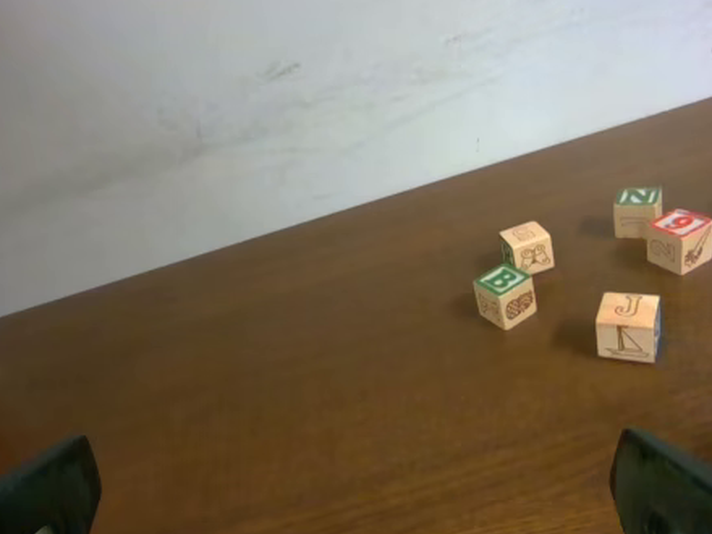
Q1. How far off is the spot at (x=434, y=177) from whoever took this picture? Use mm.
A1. Approx. 618 mm

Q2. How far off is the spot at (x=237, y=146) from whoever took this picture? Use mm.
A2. Approx. 586 mm

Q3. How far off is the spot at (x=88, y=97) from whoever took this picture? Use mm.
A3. Approx. 552 mm

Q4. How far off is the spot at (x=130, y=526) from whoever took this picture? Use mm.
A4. Approx. 318 mm

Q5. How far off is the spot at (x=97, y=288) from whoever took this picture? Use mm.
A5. Approx. 659 mm

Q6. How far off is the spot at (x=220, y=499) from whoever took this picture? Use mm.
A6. Approx. 315 mm

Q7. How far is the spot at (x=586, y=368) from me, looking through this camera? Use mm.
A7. Approx. 317 mm

